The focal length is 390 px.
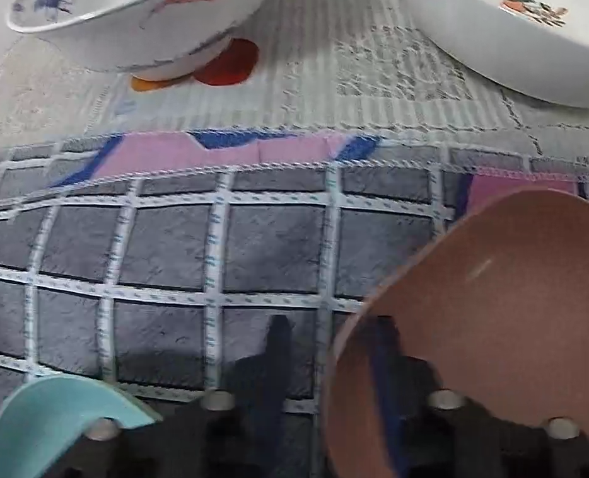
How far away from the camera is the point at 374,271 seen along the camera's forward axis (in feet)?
0.47

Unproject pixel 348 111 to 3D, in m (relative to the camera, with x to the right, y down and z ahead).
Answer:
(0.027, -0.064, 0.188)

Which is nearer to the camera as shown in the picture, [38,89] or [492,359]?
[492,359]

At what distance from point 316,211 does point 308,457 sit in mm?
89

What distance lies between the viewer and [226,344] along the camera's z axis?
138 millimetres

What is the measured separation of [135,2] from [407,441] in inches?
6.71

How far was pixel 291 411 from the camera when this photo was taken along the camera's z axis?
0.413 feet

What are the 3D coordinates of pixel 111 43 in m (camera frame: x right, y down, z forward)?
(-0.085, -0.087, 0.147)

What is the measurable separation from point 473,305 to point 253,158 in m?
0.10

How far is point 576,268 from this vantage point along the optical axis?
125 millimetres

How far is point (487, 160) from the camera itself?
0.506 ft

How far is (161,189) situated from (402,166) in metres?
0.10

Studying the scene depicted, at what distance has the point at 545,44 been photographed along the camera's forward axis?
4.81 inches

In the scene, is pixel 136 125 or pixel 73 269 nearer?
pixel 73 269

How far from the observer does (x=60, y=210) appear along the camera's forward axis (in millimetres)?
156

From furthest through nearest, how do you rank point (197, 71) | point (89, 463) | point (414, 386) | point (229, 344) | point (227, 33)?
point (197, 71) > point (227, 33) > point (229, 344) > point (414, 386) > point (89, 463)

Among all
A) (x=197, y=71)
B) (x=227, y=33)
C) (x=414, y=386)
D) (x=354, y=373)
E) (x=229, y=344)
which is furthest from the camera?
(x=197, y=71)

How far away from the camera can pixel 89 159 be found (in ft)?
0.59

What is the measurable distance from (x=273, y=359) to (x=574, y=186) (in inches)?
6.22

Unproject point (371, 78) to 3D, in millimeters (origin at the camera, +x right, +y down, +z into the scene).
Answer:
(41, -89, 198)

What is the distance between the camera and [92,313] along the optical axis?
0.448ft

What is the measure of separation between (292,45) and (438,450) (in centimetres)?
22.5
